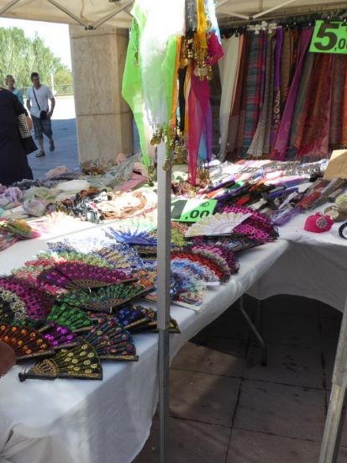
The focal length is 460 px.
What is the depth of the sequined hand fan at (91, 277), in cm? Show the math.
Edge pixels: (37, 278), (134, 278)
Actual size ~ 39.9 cm
Size in the image = 134 - 37 = 97 px
Distance = focal length * actual size / size in the image = 460 * 39.9 / 97 = 189.2 cm
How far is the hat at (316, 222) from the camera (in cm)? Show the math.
Edge pixels: (304, 222), (333, 222)
Actual size ~ 16.2 cm
Size in the image = 333 - 304 = 29 px
Distance = focal length * actual size / size in the image = 460 * 16.2 / 29 = 257.0 cm
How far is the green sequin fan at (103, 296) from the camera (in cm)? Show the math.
Edge pixels: (58, 301), (149, 288)
Actual size ~ 34.5 cm
Size in the image = sqrt((149 - 58)**2 + (301 - 288)**2) = 92 px
Distance = focal length * actual size / size in the image = 460 * 34.5 / 92 = 172.5 cm
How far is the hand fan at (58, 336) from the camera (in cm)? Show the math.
Edge pixels: (43, 336), (77, 336)
Actual size ~ 11.2 cm
Size in the image = 77 - 43 = 34 px
Distance = focal length * actual size / size in the image = 460 * 11.2 / 34 = 151.5 cm
